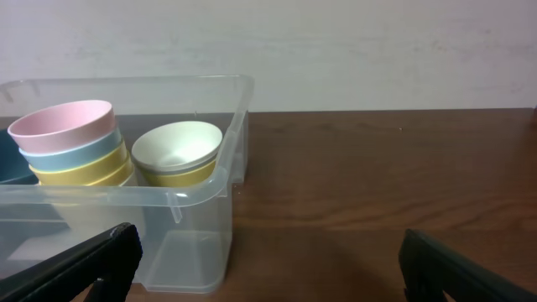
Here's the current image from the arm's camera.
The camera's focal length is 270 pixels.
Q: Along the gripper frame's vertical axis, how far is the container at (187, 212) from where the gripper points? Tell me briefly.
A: Shift 4.6 centimeters down.
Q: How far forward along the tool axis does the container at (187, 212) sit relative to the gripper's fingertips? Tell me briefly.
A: About 8.0 centimeters along the axis.
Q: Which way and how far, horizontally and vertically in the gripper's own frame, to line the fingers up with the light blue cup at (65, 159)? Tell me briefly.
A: You'd move 15.7 centimeters left and 2.3 centimeters down.
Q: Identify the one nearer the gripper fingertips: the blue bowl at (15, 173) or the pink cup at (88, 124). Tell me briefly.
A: Pretty sure it's the pink cup.
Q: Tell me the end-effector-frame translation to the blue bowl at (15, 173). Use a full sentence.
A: The gripper should go 32.0 centimeters left, 9.8 centimeters down and 22.6 centimeters forward.
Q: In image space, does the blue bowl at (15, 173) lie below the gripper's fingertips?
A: No.
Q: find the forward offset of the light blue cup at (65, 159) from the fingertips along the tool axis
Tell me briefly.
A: Still 11.5 centimeters.
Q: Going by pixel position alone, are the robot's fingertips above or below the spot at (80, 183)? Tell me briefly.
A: The robot's fingertips appear below the spot at (80, 183) in the image.
